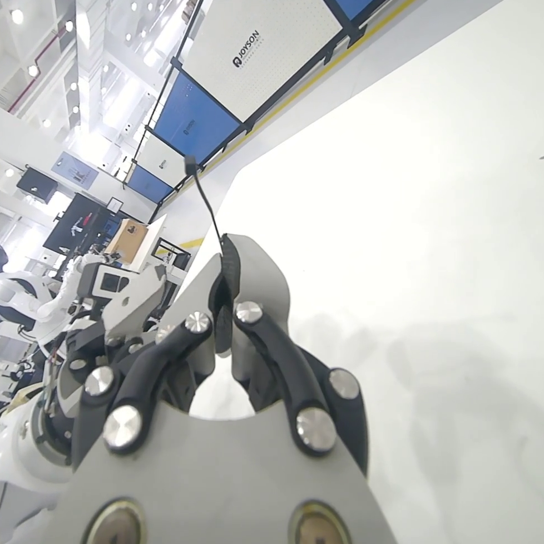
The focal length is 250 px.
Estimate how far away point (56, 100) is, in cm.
453.4
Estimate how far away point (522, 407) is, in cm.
12.9
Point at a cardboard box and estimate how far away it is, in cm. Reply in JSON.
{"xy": [128, 238], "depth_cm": 189.1}
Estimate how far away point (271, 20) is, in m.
1.963
